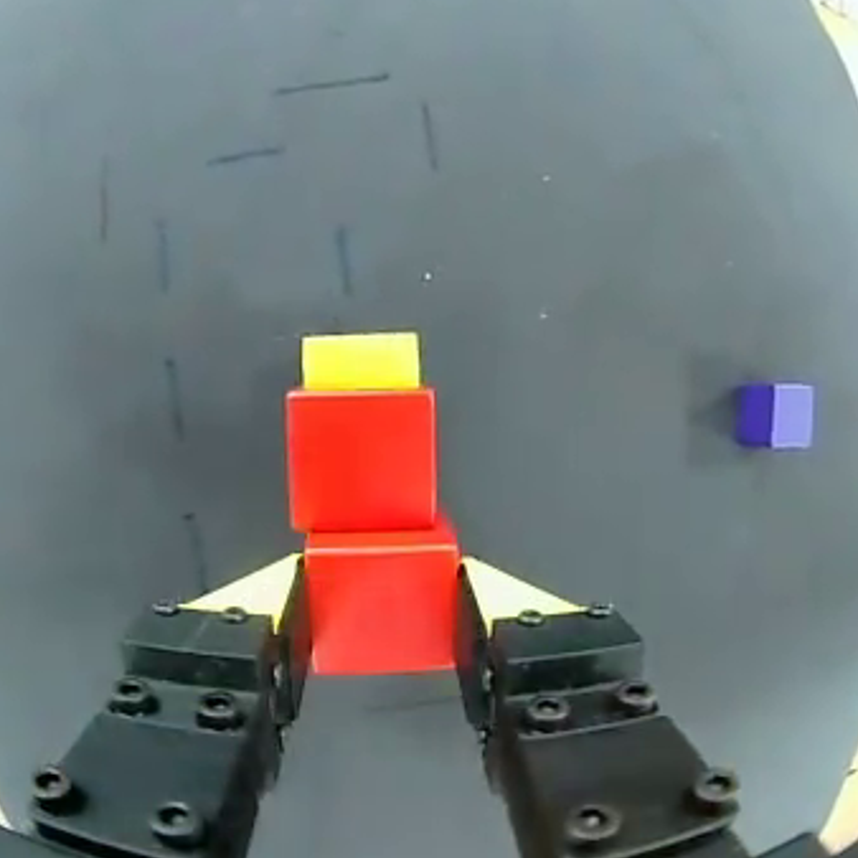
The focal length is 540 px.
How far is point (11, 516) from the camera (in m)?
0.223
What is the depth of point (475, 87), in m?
0.237
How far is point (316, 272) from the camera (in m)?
0.231
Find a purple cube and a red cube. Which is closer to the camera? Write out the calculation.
Purple cube: pixel (775, 412), depth: about 19.7 cm
Red cube: pixel (359, 445), depth: about 10.4 cm
Depths: 10.4 < 19.7
Answer: red cube
